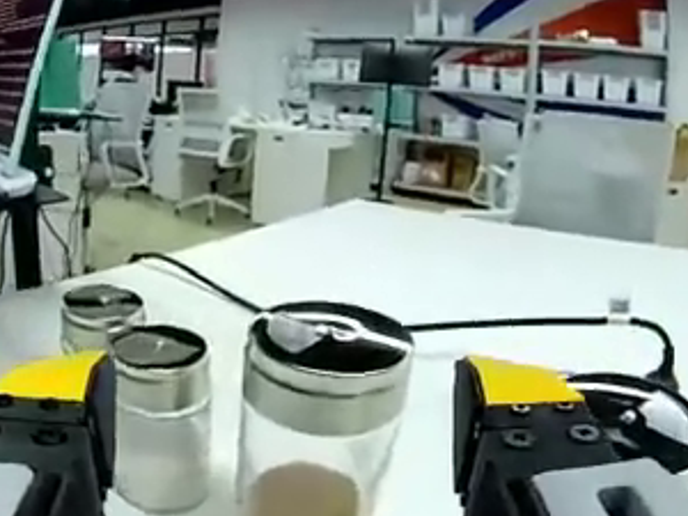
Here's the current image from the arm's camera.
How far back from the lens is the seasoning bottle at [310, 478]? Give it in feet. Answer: around 0.5 feet
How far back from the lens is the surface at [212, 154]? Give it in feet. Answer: around 11.3 feet
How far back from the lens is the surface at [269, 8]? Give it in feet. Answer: around 16.0 feet
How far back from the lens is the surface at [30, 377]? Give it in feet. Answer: around 0.3 feet
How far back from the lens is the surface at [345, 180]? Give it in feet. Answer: around 12.5 feet
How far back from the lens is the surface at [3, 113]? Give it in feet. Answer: around 1.0 feet
